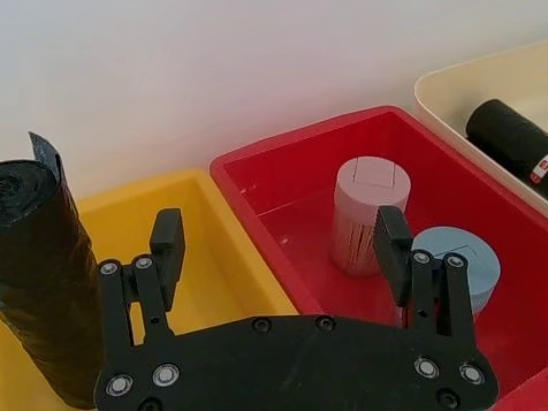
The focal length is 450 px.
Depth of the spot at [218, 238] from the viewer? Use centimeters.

approx. 33.6cm

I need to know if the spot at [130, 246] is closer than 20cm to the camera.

no

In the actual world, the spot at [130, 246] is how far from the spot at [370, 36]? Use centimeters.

approx. 28.4cm

